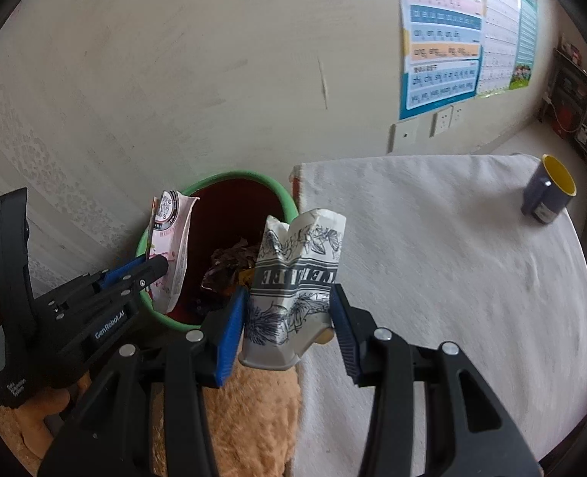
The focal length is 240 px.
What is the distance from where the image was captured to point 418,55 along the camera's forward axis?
328 millimetres

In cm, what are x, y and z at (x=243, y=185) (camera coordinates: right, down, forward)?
(-7.6, -8.0, 34.4)

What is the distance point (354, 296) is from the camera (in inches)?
9.65

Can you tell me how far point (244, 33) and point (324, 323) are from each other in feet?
1.11

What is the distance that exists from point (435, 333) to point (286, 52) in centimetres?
41.1

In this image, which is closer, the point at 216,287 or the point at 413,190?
the point at 413,190

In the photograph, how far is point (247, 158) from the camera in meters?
0.39

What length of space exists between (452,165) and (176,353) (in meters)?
0.41

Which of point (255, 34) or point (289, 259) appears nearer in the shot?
point (289, 259)

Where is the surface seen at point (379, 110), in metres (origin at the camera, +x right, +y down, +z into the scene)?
(0.185, -0.268, 0.420)

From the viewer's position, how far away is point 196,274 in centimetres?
42.6

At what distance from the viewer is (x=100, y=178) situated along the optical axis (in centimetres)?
27.4

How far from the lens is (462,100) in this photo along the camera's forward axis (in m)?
0.48

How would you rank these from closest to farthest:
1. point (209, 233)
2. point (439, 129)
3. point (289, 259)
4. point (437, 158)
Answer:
1. point (289, 259)
2. point (437, 158)
3. point (209, 233)
4. point (439, 129)

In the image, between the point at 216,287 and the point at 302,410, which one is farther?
the point at 216,287

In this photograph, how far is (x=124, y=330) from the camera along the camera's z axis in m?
0.10

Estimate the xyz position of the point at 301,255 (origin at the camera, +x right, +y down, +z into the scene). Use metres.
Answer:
(0.004, 0.008, 0.108)

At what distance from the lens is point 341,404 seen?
18.9 cm

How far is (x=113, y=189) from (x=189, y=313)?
0.24 m

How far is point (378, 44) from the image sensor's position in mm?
290

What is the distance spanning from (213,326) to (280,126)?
1.183 feet

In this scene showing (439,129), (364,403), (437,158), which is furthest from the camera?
(439,129)

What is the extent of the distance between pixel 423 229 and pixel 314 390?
8.90 inches
